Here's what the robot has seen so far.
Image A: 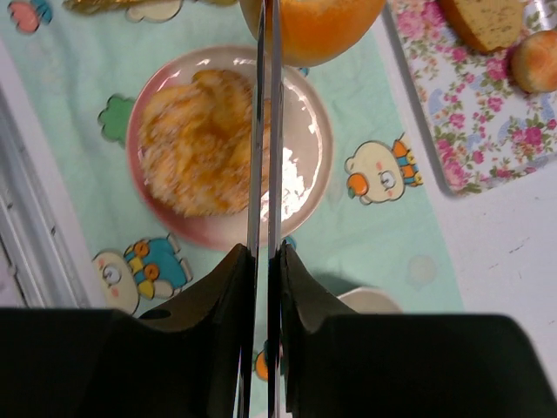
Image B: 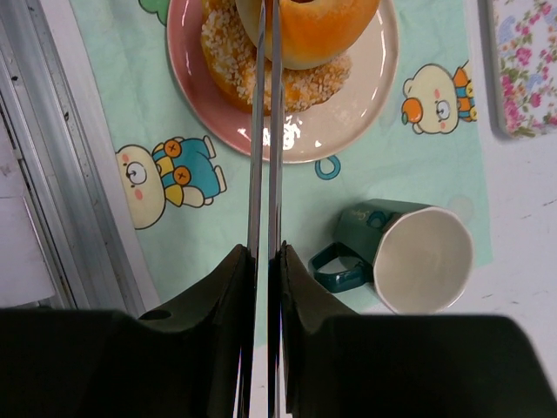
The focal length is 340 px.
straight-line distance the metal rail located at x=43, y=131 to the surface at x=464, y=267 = 349 millimeters
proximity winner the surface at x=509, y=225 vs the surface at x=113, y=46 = the surface at x=113, y=46
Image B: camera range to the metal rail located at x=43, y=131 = 275 millimeters
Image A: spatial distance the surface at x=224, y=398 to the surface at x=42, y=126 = 353 millimeters
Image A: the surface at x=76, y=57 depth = 329 millimeters
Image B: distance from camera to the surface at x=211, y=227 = 316 millimeters
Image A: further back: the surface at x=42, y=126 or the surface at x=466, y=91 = the surface at x=466, y=91
